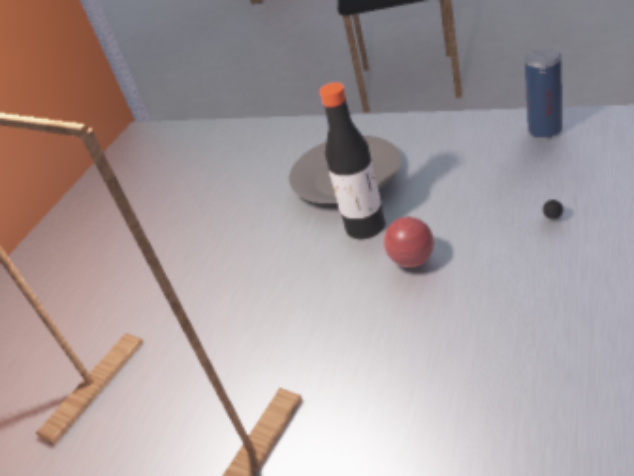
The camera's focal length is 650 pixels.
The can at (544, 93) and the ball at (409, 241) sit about 0.341 meters from each other.
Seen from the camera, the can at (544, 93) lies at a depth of 0.960 meters.
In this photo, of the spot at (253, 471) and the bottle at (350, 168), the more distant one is the bottle at (350, 168).
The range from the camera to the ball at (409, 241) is 0.831 meters.
